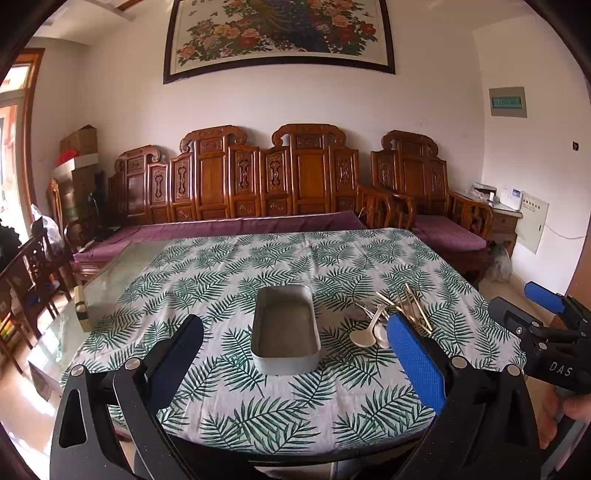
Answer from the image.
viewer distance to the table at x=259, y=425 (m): 0.27
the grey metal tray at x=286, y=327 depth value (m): 0.47
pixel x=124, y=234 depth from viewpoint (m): 1.35
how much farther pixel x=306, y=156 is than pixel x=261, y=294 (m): 0.97
